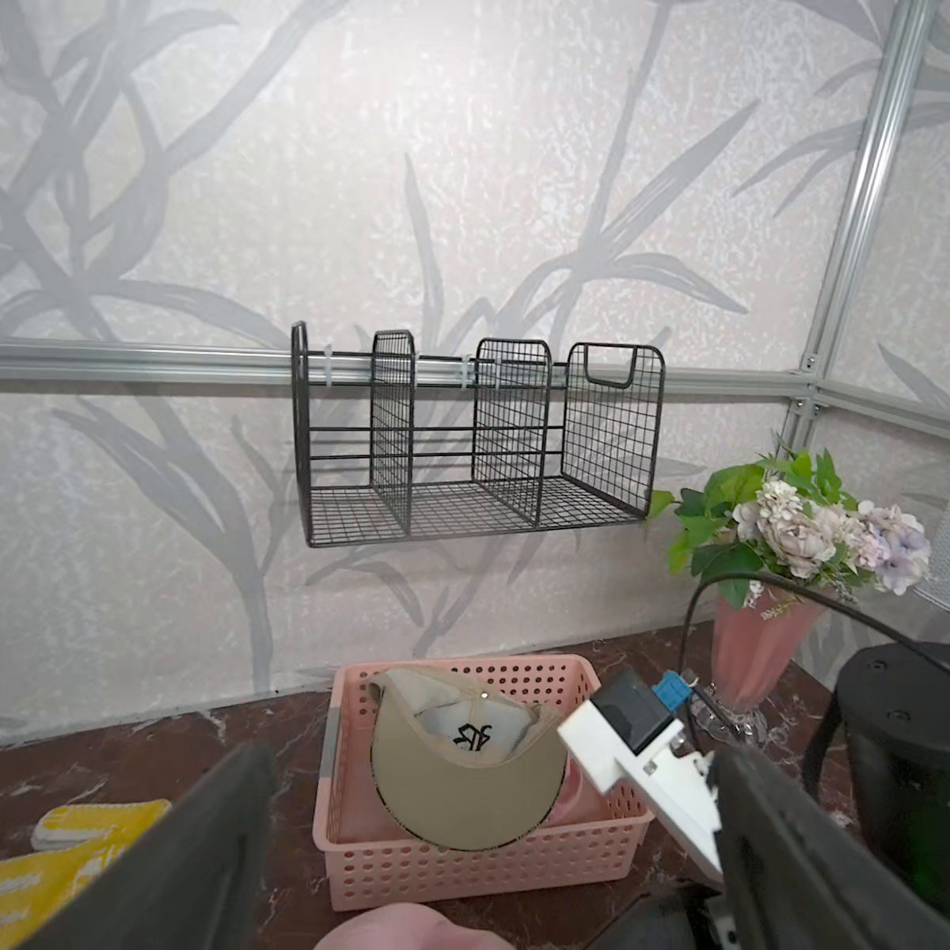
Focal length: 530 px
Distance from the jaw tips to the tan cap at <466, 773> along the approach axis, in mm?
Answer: 244 millimeters
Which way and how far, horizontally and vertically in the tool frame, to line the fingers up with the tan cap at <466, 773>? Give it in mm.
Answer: 21 millimeters left; 345 millimeters down
